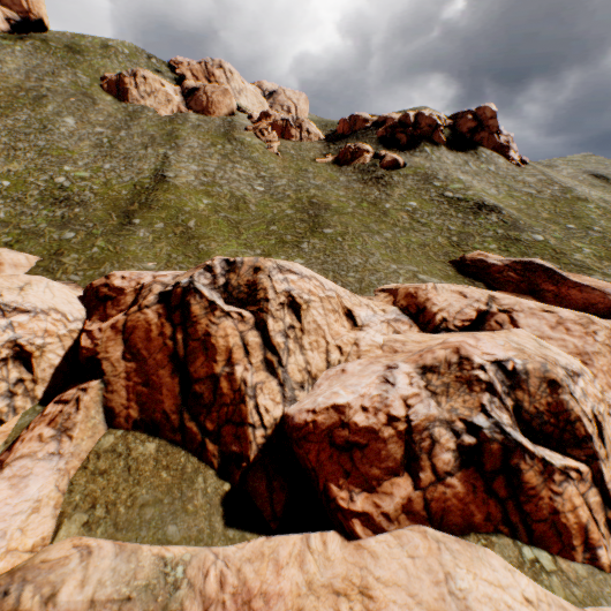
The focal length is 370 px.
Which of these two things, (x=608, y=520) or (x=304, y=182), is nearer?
(x=608, y=520)

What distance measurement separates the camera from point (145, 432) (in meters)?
20.1

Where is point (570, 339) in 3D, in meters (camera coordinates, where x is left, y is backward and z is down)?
(-18.11, -26.39, 2.22)

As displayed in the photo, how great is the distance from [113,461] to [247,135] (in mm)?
56856

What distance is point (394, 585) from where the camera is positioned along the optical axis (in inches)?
547

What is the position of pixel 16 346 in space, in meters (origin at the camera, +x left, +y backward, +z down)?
(16.48, -20.47, 2.28)

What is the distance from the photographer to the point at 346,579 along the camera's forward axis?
14.1 meters

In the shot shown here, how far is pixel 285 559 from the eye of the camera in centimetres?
1502

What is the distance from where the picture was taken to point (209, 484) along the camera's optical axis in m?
18.1

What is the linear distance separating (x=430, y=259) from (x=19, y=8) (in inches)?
3823

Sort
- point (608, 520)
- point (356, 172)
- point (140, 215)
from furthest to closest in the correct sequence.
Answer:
point (356, 172), point (140, 215), point (608, 520)

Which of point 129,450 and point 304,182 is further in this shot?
point 304,182

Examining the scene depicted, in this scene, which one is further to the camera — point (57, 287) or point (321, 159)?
point (321, 159)

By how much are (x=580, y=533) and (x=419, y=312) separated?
48.4 feet

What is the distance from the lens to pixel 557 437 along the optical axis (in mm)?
18169

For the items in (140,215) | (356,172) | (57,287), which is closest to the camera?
(57,287)

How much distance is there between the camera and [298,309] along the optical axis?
2323 centimetres

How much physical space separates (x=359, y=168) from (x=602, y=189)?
44853mm

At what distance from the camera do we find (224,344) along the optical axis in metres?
20.7

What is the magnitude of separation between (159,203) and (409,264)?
93.3 feet

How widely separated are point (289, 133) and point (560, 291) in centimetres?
5332

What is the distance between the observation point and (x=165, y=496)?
57.3ft

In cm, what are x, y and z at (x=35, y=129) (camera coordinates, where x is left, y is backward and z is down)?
(3921, -5024, -2555)
